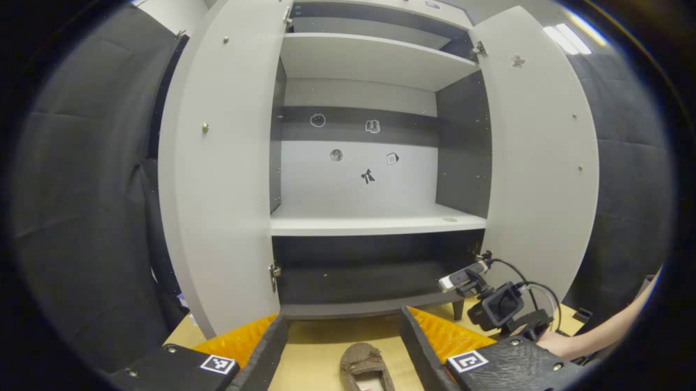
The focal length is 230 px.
Determine whether the grey shoe cabinet at (370, 221) is located at a distance greater than 0.66 metres from the camera. Write 1 for yes and 0 for no.

0

Determine whether pixel (219, 271) is located at a distance greater than 0.07 metres from the camera. Write 1 for yes and 0 for no.

1

Determine whether pixel (414, 107) is located at a distance greater than 0.3 metres from the camera. Write 1 for yes and 0 for no.

1

Determine whether pixel (414, 103) is located at a distance greater than 1 metre from the camera. Write 1 for yes and 0 for no.

0

